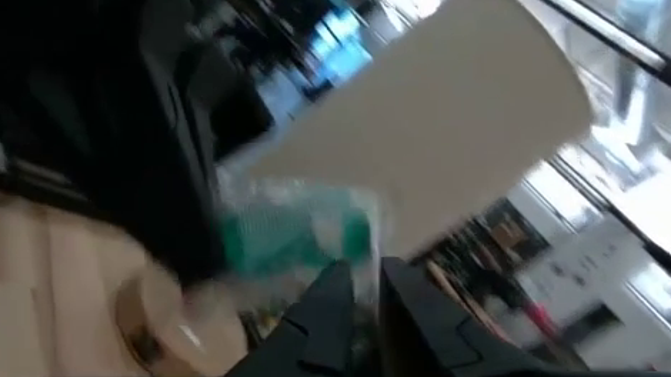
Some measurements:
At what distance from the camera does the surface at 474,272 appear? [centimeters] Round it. 302cm.
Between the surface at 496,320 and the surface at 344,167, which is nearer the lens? The surface at 344,167.
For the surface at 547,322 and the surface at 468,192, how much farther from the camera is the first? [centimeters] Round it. 311cm.
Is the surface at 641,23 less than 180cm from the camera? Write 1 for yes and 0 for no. 0
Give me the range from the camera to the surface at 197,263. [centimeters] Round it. 11cm.
